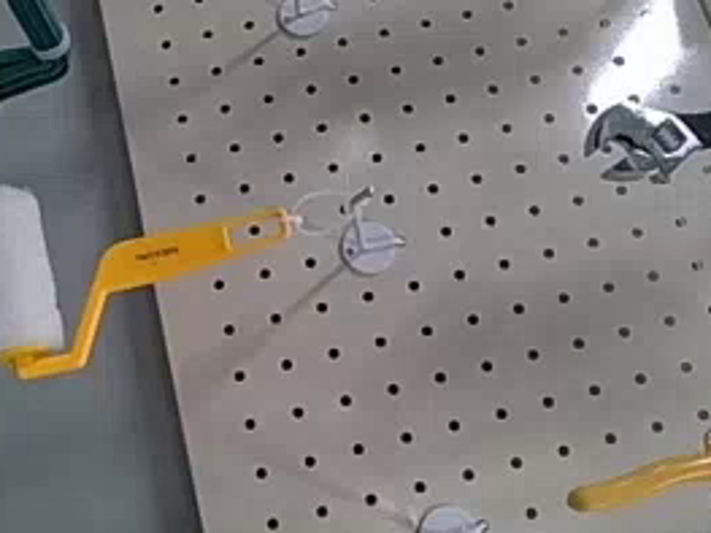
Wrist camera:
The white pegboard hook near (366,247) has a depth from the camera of 0.361 metres.
